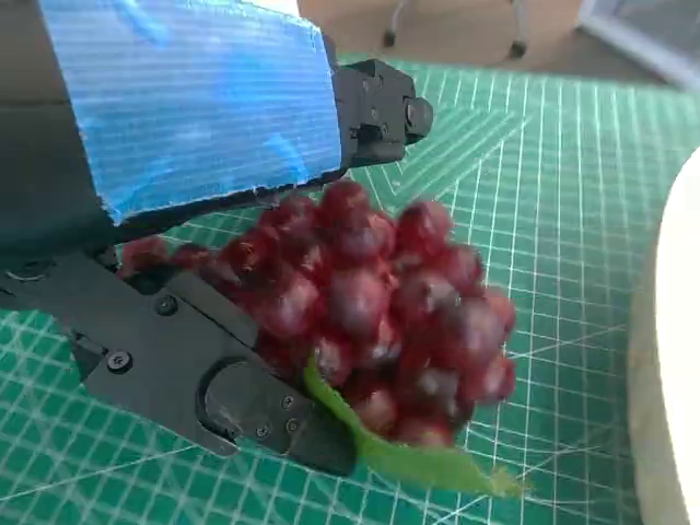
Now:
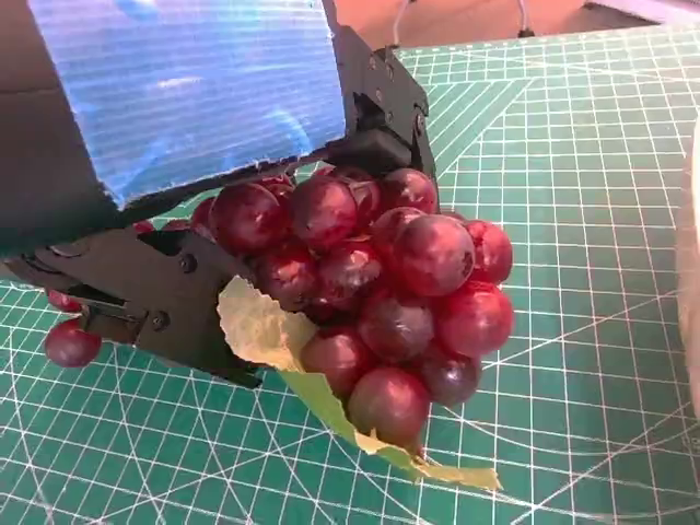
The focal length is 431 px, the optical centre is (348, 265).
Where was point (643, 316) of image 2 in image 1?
[597, 343]
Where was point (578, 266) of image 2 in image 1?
[550, 294]
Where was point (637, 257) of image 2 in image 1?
[599, 293]
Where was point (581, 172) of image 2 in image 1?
[561, 210]
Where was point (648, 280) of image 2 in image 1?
[605, 313]
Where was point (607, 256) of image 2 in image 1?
[575, 289]
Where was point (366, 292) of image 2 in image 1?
moved
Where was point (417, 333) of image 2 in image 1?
moved
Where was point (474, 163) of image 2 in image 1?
[471, 187]
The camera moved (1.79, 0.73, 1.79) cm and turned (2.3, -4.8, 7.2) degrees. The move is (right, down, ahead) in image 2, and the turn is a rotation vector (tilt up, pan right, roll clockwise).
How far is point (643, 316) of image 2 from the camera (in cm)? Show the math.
In image 1: (597, 343)
Lens distortion: small
Corrected for the turn = (597, 343) rotated by (-2.3, 4.8, -7.2) degrees = (659, 330)
Disparity in x = 659 − 643 = 16 px
Pixels from centre = 659 − 348 = 311 px
Depth = (focal length × move right − pixels from centre × move ahead) ÷ disparity = (431 × 1.79 − 311 × 1.79) ÷ 16 = (771.49 − 556.69) ÷ 16 = 214.8 ÷ 16 = 13.4 cm
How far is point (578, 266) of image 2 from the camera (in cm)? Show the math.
In image 1: (550, 294)
Lens distortion: small
Corrected for the turn = (550, 294) rotated by (-2.3, 4.8, -7.2) degrees = (600, 284)
Disparity in x = 600 − 578 = 22 px
Pixels from centre = 600 − 348 = 252 px
Depth = (focal length × move right − pixels from centre × move ahead) ÷ disparity = (431 × 1.79 − 252 × 1.79) ÷ 22 = (771.49 − 451.08) ÷ 22 = 320.41 ÷ 22 = 14.6 cm
